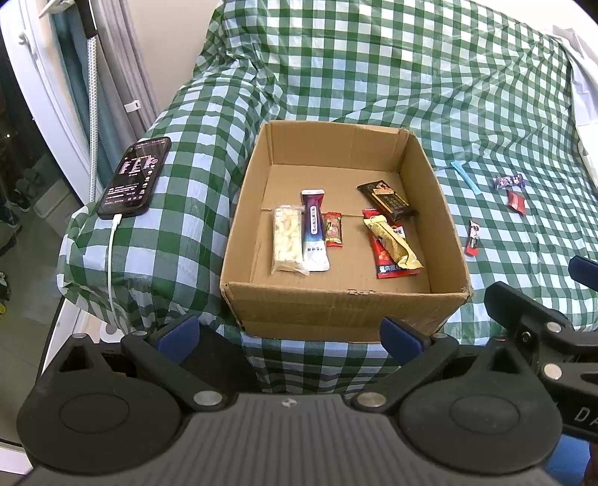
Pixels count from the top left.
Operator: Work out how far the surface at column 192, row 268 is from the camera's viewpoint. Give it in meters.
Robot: Approx. 0.304 m
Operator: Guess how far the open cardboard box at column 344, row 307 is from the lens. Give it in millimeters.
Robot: Approx. 278 mm
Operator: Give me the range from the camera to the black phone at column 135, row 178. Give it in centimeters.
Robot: Approx. 30.9 cm
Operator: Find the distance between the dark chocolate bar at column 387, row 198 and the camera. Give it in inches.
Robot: Approx. 17.1 in
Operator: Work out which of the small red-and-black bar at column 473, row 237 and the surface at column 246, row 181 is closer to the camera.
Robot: The surface at column 246, row 181
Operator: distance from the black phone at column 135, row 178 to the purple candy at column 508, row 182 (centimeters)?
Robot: Approx. 75.8 cm
